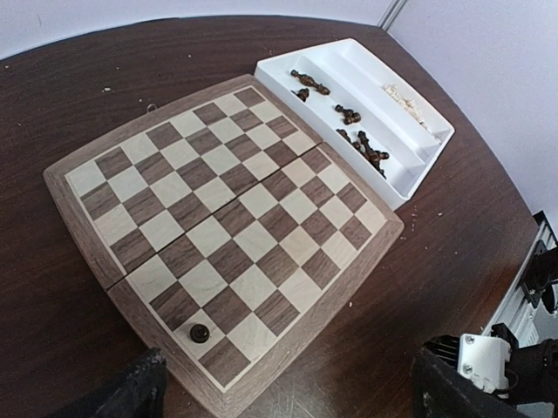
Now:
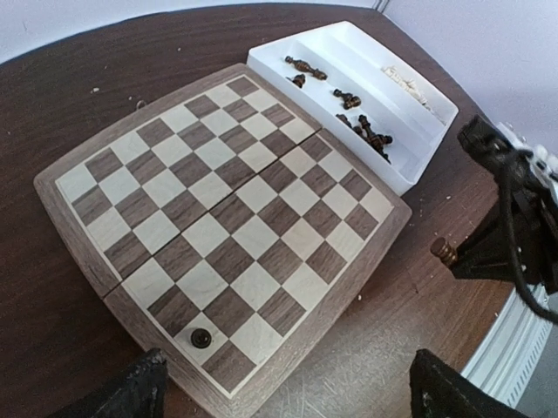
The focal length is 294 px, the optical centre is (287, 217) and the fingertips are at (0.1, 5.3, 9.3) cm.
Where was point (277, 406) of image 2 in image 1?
[268, 403]
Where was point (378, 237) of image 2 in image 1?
[371, 247]
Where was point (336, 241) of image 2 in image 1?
[330, 249]
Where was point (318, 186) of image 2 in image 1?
[316, 197]
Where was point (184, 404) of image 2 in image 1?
[179, 397]
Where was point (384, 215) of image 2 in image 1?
[377, 228]
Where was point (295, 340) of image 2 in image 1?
[288, 340]
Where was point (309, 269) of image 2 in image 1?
[304, 274]
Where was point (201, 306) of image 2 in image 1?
[201, 303]
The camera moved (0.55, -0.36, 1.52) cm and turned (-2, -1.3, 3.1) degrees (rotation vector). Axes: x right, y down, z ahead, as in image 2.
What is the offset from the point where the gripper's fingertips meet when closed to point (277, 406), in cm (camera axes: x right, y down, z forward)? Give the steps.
In image 1: (268, 403)
Lens distortion: large, but it mostly cancels out here
Without the rotation = (268, 403) rotated by (2, 1.3, -3.1) degrees = (285, 389)
Parallax in y = 389 − 406 = -17 px
Pixels from centre = 389 − 217 = 172 px
Depth = (focal length × move down − pixels from centre × move ahead) / parallax = (294 × (-0.36) − 172 × 1.52) / (-17) = (-105.84 − 261.44) / (-17) = -367.28 / (-17) = 21.6 cm
Right of the camera ≈ -0.8 cm
Down from the camera ≈ 16.1 cm
Offset = (right, down, depth) − fingertips = (-0.8, 16.1, 21.6) − (0.1, 5.3, 9.3) = (-0.9, 10.8, 12.3) cm
If I closed now, would that point be between the fingertips? no
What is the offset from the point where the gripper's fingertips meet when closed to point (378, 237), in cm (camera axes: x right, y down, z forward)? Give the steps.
In image 1: (371, 247)
Lens distortion: small
Without the rotation = (371, 247) rotated by (2, 1.3, -3.1) degrees = (379, 232)
Parallax in y = 232 − 237 = -5 px, too small to triangulate
Estimated depth ≈ 28.7 cm
Right of the camera ≈ 9.3 cm
Down from the camera ≈ 2.0 cm
Offset = (right, down, depth) − fingertips = (9.3, 2.0, 28.7) − (0.1, 5.3, 9.3) = (9.2, -3.3, 19.4) cm
If I closed now, would that point be between the fingertips? no
